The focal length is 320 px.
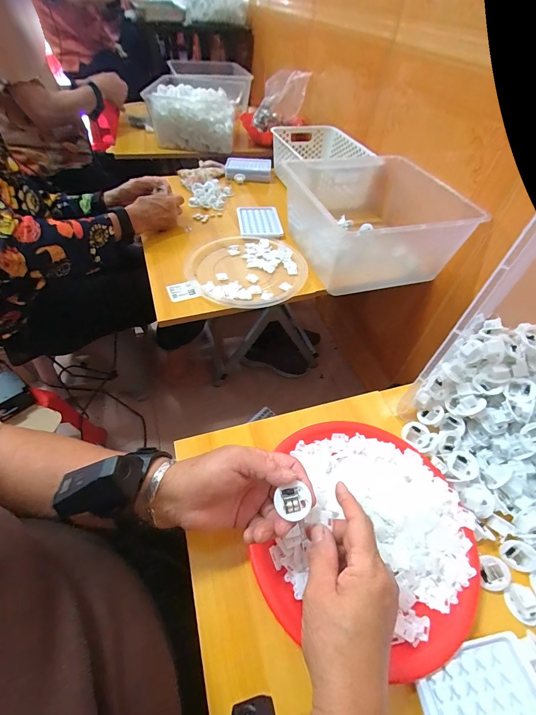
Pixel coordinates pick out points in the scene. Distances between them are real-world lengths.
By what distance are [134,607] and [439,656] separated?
0.262 m

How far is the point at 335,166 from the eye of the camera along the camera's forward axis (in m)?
0.738

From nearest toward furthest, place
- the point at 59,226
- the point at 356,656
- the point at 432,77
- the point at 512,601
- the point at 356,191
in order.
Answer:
the point at 356,656, the point at 512,601, the point at 59,226, the point at 432,77, the point at 356,191

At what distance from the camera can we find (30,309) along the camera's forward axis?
630mm

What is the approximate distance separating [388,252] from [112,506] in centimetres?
68.1

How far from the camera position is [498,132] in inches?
20.23

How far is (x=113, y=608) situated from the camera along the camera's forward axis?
242 millimetres

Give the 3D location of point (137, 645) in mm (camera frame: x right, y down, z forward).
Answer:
(-100, 221, 243)

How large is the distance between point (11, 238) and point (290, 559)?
58.8cm

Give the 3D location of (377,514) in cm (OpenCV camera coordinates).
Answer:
(11.7, 16.8, 33.8)

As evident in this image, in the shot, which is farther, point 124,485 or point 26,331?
point 26,331

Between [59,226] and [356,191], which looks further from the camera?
[356,191]

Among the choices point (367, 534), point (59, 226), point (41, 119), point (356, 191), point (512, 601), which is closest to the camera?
point (367, 534)

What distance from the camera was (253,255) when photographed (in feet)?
2.194

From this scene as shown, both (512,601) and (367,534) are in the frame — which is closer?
(367,534)

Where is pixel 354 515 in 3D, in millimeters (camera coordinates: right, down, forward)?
(73, 133, 267)

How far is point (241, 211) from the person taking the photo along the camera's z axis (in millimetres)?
790

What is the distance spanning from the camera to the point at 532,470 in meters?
0.369

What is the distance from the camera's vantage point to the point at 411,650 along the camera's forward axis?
0.274m

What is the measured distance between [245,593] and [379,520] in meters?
0.154

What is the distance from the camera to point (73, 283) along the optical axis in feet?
2.091

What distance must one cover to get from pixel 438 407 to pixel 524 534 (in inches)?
6.13

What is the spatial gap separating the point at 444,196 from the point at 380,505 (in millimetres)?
629
